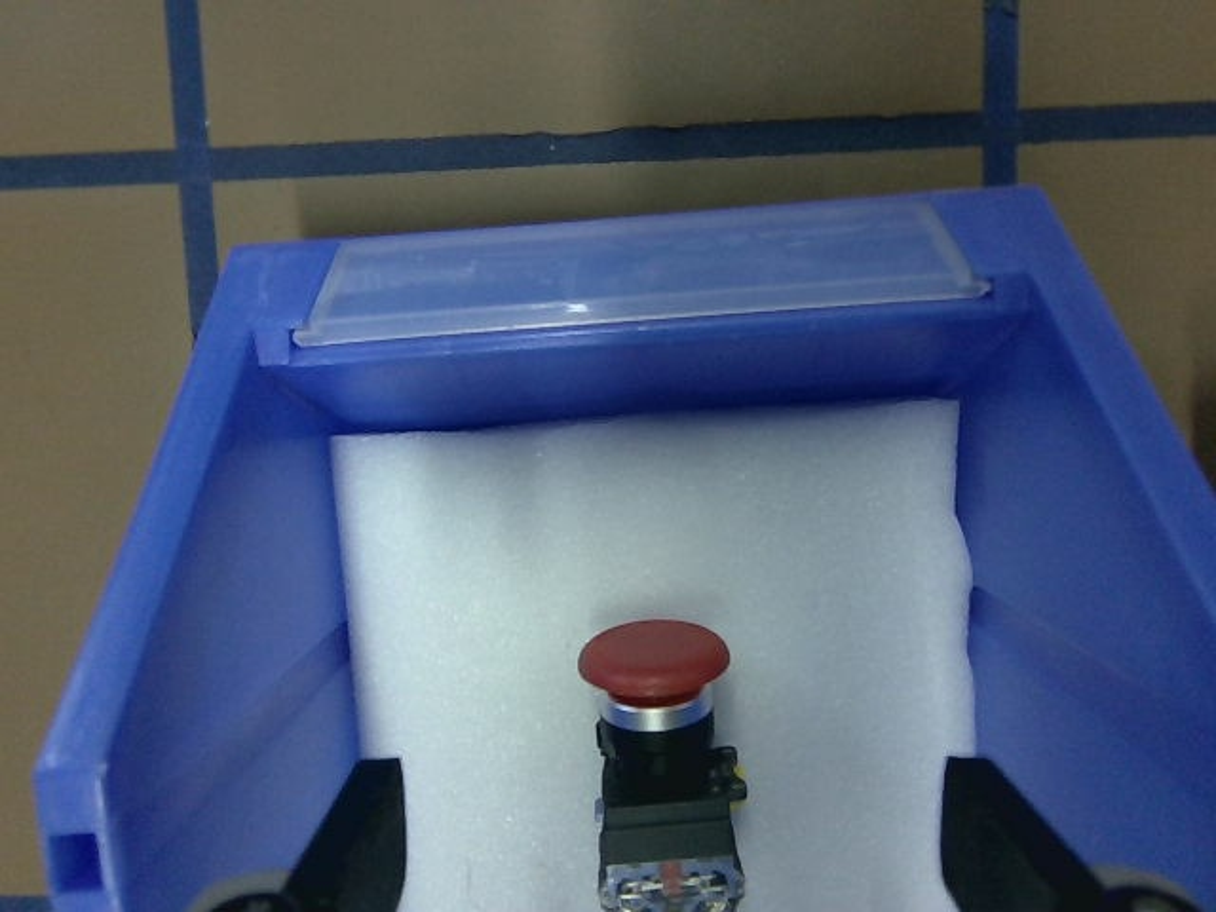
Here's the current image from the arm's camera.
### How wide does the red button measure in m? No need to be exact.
approximately 0.04 m

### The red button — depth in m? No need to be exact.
approximately 0.21 m

